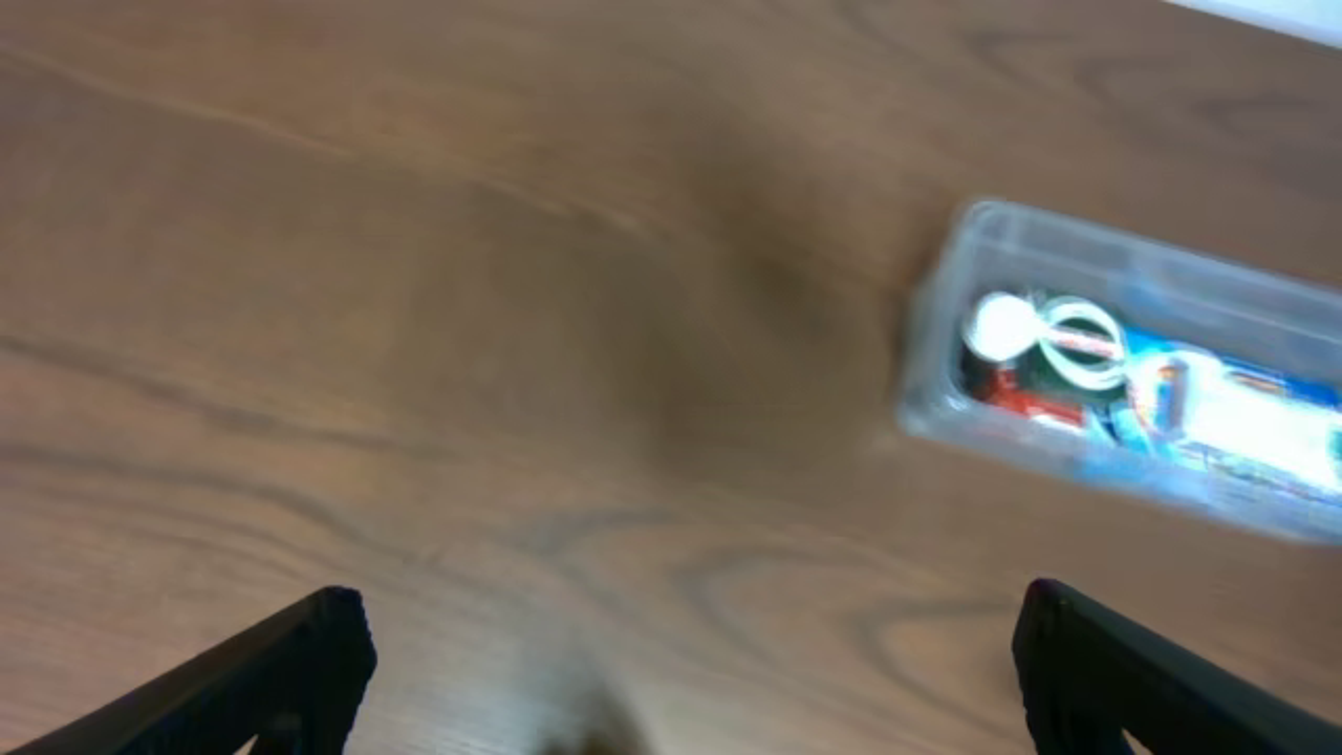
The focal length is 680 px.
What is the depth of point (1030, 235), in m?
0.402
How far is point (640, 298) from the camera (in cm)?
46.4
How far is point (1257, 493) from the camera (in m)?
0.416
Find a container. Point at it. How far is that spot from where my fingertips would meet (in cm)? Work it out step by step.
Where the fingertips would meet: at (670, 620), depth ≈ 9.5 cm
Container: at (1124, 363), depth ≈ 40.1 cm
Forward = object depth − fingertip depth = 40.1 − 9.5 = 30.6 cm
Right of the fingertips ≈ 26.7 cm
Down from the fingertips ≈ -4.3 cm
Total distance = √(forward² + right² + down²) = √(30.6² + 26.7² + (-4.3)²) = 40.8 cm
